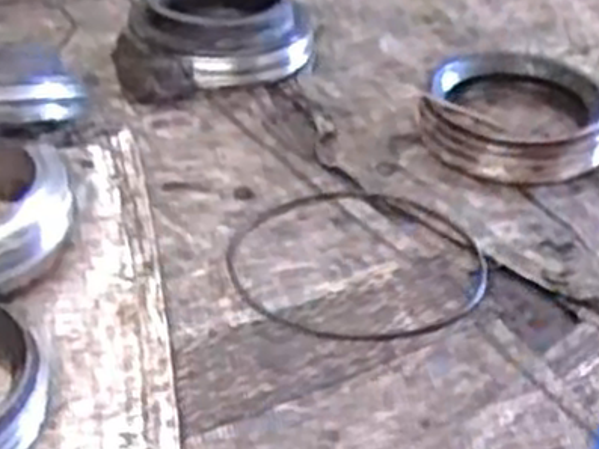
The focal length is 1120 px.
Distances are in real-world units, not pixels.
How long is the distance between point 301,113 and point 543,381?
34.1 centimetres

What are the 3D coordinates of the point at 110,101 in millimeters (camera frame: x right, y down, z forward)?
(-147, -97, 915)

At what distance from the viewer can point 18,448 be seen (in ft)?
2.018

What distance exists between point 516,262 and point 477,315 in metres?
0.061

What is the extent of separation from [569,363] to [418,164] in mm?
235

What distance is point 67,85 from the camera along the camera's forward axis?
0.793 metres

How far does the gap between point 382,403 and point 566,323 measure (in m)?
0.139

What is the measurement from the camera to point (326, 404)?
2.139 feet

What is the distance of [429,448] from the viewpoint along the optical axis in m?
0.619

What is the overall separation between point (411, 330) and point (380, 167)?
0.185 m

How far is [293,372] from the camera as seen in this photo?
2.201 ft

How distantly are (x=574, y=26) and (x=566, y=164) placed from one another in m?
0.268

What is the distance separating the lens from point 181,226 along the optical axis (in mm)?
787

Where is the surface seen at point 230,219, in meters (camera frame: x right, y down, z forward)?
(-0.047, -0.004, 0.795)

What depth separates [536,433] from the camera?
62.6 centimetres

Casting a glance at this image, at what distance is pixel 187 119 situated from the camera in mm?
899

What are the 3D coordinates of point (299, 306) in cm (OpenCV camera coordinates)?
(0.1, 5.2, 71.7)

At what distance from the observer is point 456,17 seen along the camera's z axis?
3.473 feet
